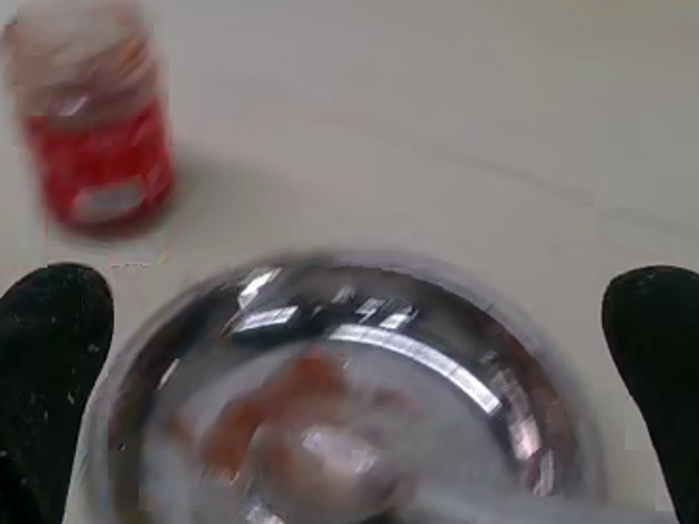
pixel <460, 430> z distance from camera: 0.23 m
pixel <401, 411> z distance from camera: 0.24 m
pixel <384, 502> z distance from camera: 0.21 m
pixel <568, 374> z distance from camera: 0.23 m
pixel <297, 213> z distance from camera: 0.32 m
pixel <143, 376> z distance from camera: 0.23 m
